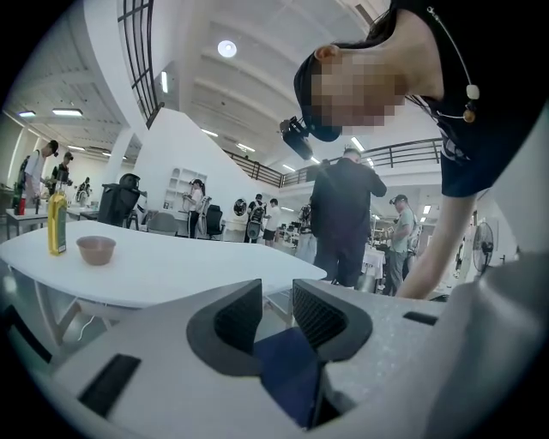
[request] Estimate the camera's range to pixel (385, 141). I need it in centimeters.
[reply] 287.6
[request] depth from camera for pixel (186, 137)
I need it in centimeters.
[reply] 262.4
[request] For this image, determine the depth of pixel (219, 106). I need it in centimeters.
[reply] 393.1
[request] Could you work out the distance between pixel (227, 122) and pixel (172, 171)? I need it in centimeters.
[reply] 362.6
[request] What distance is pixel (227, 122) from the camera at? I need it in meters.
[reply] 4.598
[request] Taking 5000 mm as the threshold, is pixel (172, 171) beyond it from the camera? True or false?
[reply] False.
